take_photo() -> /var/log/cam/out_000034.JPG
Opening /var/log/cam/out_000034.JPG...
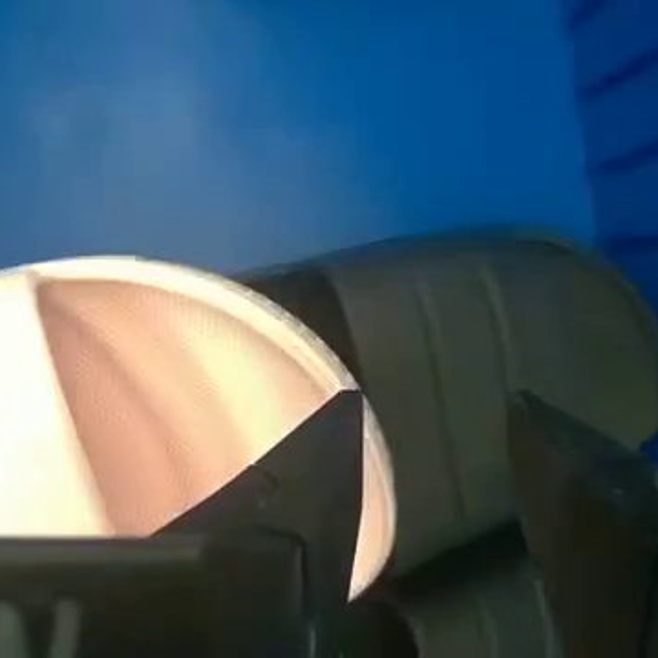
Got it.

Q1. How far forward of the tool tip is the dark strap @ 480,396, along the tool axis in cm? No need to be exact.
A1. 5 cm forward.

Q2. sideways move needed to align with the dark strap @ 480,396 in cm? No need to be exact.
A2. 2 cm right to line up with the dark strap @ 480,396.

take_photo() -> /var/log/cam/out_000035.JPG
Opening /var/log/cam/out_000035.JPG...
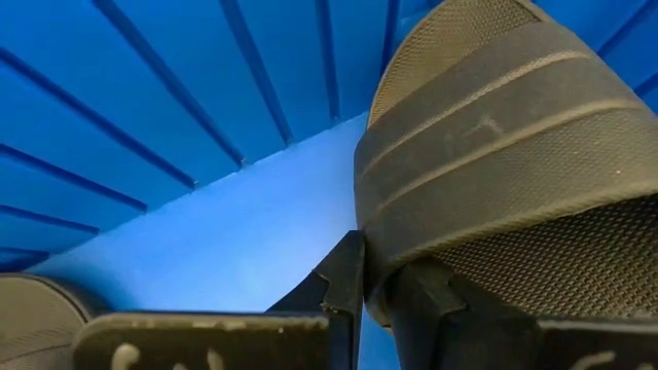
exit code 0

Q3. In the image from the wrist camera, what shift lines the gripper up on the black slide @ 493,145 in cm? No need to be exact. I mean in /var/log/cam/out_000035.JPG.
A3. Approximately 3 cm right and 4 cm up.

